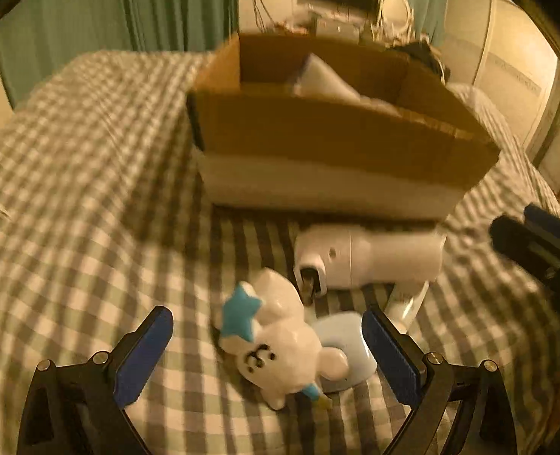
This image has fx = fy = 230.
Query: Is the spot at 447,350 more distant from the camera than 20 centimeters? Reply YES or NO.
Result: NO
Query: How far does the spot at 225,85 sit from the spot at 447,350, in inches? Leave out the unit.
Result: 9.2
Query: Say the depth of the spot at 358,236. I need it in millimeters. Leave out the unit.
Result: 136
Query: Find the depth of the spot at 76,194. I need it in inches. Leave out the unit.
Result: 4.2
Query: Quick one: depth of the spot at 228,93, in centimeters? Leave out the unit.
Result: 8.6
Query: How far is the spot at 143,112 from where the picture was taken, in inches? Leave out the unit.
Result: 7.9
